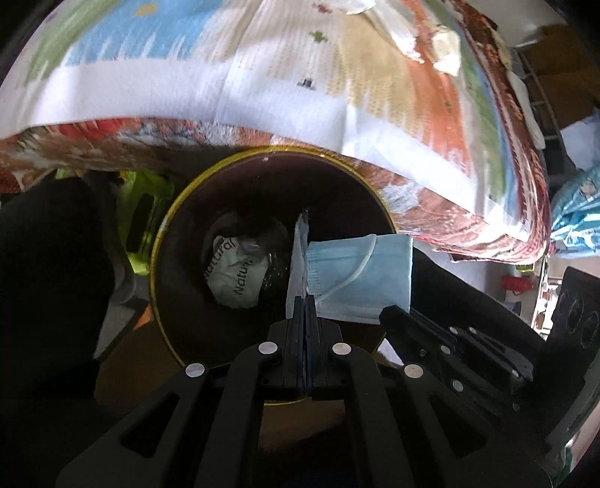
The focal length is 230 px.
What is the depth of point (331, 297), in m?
0.163
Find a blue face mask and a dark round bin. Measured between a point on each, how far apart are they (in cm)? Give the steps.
Blue face mask: at (359, 277), depth ≈ 15.5 cm
Dark round bin: at (164, 262), depth ≈ 16.1 cm
Offset across the image ≈ 15.1 cm
Depth offset = 16.1 − 15.5 = 0.6 cm
Straight-line distance = √(offset across the image² + depth offset²) = √(15.1² + 0.6²) = 15.1 cm
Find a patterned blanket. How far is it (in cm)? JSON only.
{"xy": [284, 75], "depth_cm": 12.7}
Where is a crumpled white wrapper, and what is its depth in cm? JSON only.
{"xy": [236, 273], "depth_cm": 36.3}
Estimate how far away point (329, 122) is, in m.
0.153
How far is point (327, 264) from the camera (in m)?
0.169
